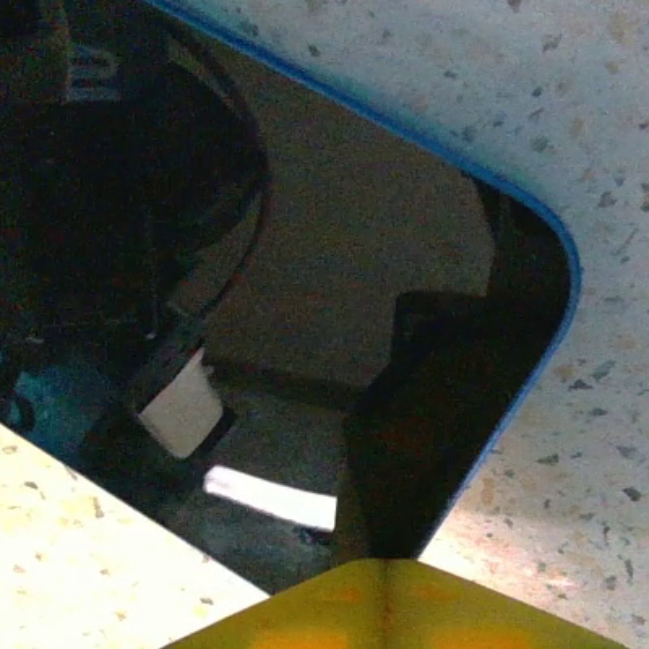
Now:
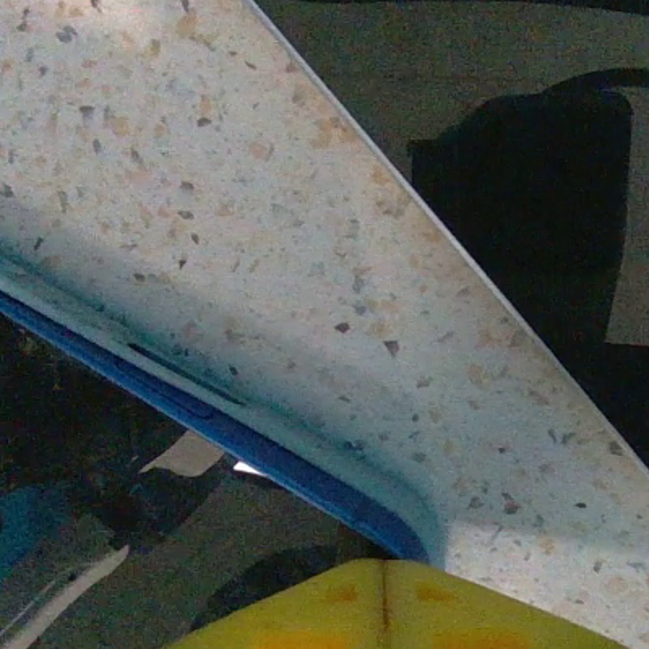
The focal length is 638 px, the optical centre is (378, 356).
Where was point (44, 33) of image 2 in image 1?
out of view
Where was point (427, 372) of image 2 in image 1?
[556, 29]
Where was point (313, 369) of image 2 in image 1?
[414, 38]
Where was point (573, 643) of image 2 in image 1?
on the gripper
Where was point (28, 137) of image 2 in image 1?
out of view
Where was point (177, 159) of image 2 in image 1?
out of view
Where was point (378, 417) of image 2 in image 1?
[492, 96]
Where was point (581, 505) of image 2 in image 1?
out of view
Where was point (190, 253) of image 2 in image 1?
out of view
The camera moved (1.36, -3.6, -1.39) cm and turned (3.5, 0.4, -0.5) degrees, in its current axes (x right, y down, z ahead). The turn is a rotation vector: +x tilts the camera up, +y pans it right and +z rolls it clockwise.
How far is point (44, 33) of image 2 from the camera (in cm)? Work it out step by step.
Match in image 1: out of view, so can't triangulate
Estimated depth ≈ 8.9 cm
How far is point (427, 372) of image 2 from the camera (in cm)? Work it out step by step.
Match in image 1: (556, 29)
Lens distortion: small
Without the rotation = (556, 29) rotated by (-3.5, -0.4, 0.5) degrees = (549, 79)
Parallax in y = 79 - 372 = -293 px
Pixels from centre = 79 - 356 = -277 px
Depth = (focal length * move down - pixels from centre * move ahead) / parallax = (638 * (-3.6) - (-277) * (-1.39)) / (-293) = (-2296.8 - 385.03) / (-293) = -2681.83 / (-293) = 9.2 cm
